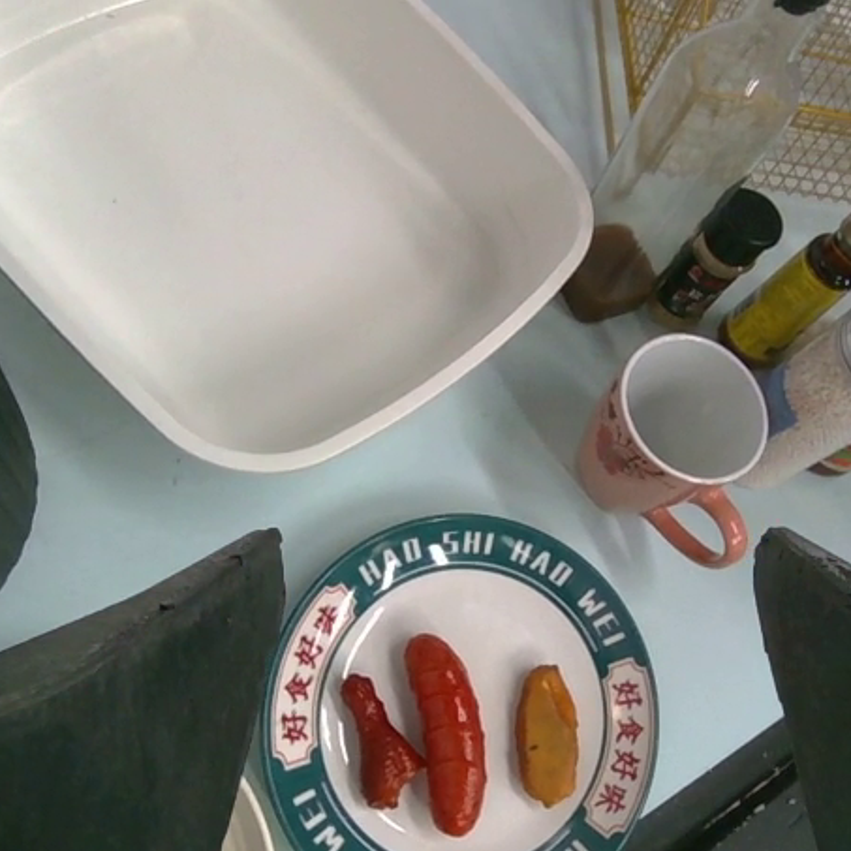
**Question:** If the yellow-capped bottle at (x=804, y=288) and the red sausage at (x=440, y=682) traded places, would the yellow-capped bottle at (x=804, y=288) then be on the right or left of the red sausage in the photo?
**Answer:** Left

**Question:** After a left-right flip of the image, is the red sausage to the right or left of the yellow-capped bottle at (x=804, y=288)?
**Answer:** Right

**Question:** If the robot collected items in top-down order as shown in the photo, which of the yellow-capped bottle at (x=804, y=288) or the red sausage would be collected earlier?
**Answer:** The yellow-capped bottle

